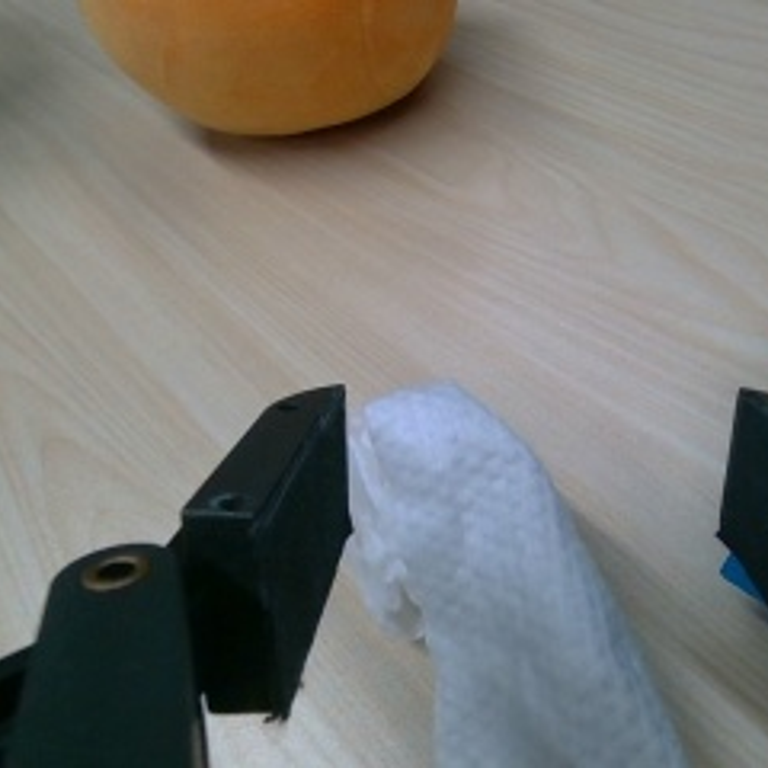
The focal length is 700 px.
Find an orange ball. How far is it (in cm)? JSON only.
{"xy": [270, 68], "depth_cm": 24.0}
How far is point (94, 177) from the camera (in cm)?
29.9
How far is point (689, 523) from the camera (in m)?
0.17
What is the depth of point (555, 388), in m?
0.20
